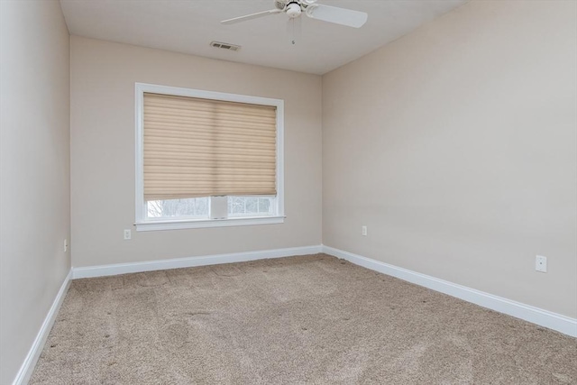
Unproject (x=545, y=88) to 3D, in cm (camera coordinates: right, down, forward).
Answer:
(182, -73, 247)

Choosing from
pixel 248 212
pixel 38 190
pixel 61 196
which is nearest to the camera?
pixel 38 190

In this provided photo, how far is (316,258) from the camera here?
4.61m

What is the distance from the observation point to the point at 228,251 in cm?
440

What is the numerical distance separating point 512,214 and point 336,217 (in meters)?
2.28

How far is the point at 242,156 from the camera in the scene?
4.48 meters

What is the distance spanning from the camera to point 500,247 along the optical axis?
277cm

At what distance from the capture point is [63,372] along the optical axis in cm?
187

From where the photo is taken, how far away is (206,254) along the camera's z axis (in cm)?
427

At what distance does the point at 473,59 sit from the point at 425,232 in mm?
1589

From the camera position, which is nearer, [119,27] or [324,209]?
[119,27]

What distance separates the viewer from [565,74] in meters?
2.36

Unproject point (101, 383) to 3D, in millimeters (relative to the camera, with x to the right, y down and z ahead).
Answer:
(-951, 972, 1773)

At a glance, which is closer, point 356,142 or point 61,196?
point 61,196

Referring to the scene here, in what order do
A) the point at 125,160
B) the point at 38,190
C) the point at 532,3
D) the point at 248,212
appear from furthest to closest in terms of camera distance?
the point at 248,212
the point at 125,160
the point at 532,3
the point at 38,190

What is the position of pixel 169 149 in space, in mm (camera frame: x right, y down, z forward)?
(-1390, -503, 4059)

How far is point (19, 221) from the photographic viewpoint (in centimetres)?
170

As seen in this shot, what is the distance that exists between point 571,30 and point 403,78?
1.46 m

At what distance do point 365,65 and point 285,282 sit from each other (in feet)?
8.75

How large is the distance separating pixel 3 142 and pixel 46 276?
4.11 ft

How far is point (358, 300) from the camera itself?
3.02 m

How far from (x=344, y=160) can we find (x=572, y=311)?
2755 mm

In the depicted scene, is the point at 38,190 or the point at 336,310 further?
the point at 336,310
